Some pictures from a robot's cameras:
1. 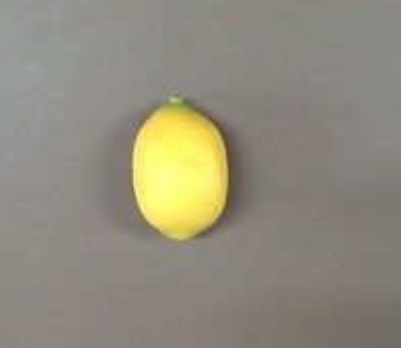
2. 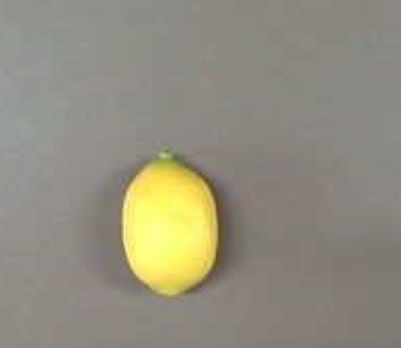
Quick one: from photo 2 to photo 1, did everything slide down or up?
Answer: up
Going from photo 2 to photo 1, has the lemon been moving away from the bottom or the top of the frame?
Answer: the bottom
